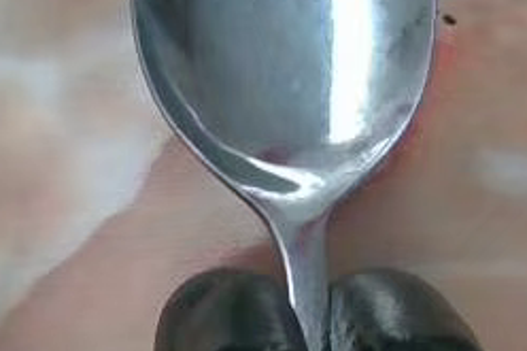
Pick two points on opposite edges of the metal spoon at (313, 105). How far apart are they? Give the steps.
True size ≈ 3.8 cm
Endpoints: (160, 105), (415, 105)
Size in pixels = 415 − 160 = 255 px
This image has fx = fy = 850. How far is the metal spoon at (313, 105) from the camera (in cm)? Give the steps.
Distance = focal length × true size / size in pixels = 850 × 3.8 / 255 = 12.7 cm
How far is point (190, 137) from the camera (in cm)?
13.0
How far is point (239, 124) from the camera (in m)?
0.126
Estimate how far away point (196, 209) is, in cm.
14.1
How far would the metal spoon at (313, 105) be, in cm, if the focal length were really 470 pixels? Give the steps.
Distance = focal length × true size / size in pixels = 470 × 3.8 / 255 = 7.0 cm
